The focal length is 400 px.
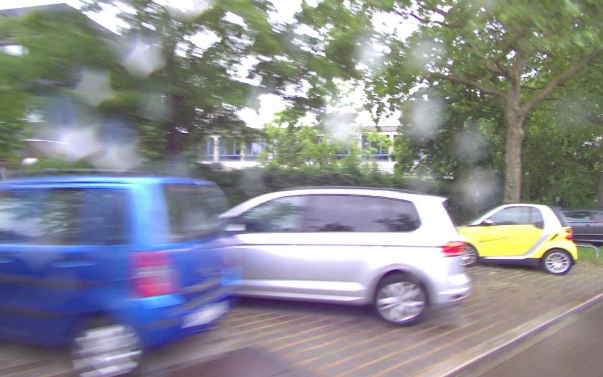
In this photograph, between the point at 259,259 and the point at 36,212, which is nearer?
the point at 36,212

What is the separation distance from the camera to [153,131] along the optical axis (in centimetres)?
895

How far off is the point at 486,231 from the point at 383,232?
5575mm

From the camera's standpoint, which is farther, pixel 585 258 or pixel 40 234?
pixel 585 258

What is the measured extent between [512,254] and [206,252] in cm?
801

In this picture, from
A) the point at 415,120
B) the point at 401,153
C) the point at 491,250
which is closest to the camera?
the point at 491,250

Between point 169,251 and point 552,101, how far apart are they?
2578cm

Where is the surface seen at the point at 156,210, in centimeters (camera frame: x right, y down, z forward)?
(-117, 17, 321)

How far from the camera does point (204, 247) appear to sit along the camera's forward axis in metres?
3.60

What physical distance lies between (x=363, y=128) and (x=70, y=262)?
2748 centimetres

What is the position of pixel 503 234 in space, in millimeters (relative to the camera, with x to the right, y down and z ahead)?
(4598, 1026, 9278)

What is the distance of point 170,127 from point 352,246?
5.80m

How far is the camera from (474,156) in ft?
58.3

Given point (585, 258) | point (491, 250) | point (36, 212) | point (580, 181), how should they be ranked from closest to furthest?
point (36, 212) → point (491, 250) → point (585, 258) → point (580, 181)

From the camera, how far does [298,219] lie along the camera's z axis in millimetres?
5161

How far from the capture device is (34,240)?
134 inches

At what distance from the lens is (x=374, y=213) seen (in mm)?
5267

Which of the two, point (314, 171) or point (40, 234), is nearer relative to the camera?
point (40, 234)

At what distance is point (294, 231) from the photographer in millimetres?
5083

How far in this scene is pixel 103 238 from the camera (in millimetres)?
3098

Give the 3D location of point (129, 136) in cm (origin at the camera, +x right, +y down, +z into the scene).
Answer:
(-389, -113, 909)

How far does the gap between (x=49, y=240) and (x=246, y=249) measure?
232 cm

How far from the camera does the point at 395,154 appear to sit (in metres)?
21.4
